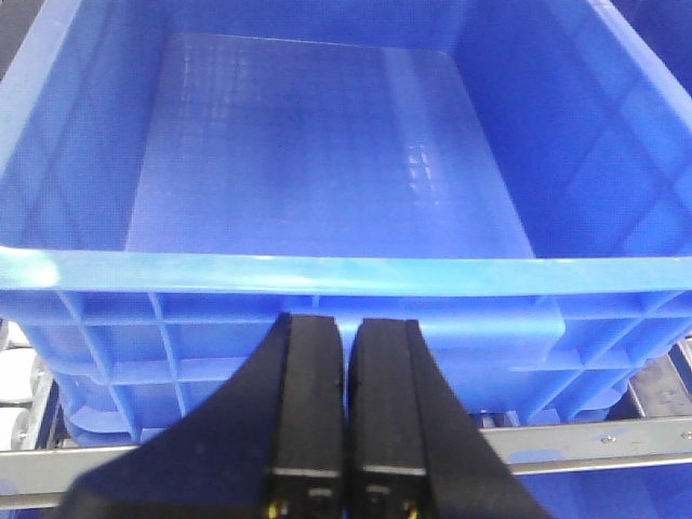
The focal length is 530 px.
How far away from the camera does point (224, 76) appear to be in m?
0.51

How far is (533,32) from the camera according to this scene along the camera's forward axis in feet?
1.38

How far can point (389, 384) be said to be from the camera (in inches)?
3.74

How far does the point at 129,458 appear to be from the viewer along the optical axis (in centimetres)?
7.0

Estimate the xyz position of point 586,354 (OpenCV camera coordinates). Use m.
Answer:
(0.121, 0.057, 0.258)

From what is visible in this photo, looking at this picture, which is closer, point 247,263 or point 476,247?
point 247,263

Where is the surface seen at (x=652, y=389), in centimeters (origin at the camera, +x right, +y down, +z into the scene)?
(20.2, 9.7, 34.0)

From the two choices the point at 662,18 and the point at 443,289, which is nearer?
the point at 443,289

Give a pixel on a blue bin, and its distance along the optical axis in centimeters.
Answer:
[325,285], 18.4 centimeters

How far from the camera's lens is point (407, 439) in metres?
0.08

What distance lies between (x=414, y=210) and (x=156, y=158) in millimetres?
213

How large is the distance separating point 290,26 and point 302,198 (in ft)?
0.72

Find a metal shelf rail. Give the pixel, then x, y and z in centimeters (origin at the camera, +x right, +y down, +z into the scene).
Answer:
[606,443], at (16.8, 12.9, 33.2)

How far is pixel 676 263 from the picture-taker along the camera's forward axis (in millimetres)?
209

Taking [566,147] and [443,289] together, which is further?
[566,147]

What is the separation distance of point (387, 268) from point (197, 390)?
121 millimetres

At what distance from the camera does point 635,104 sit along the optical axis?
0.31 metres

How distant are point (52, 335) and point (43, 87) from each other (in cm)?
10.9

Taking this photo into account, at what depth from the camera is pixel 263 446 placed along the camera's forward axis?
2.99 inches
